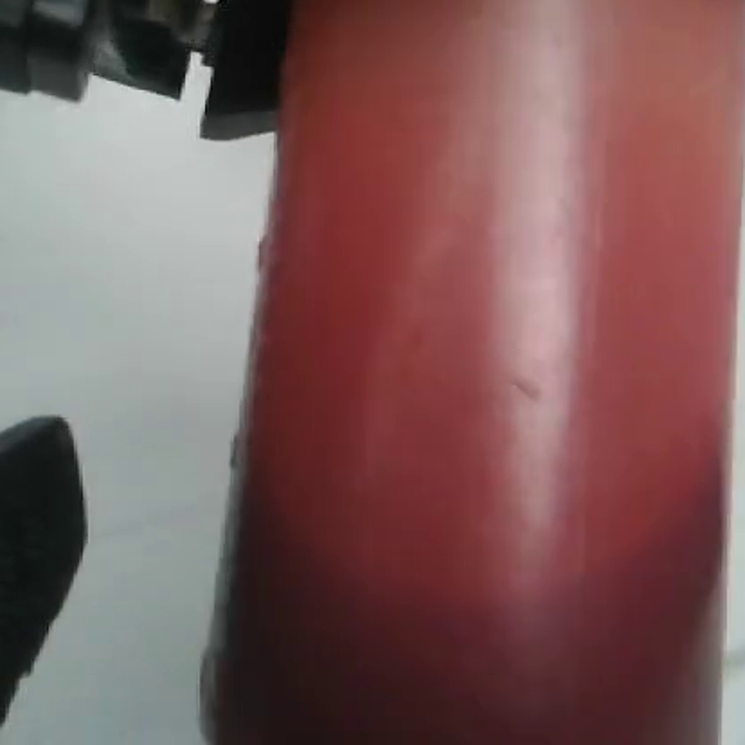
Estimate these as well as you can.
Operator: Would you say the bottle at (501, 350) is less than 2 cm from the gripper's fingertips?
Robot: No
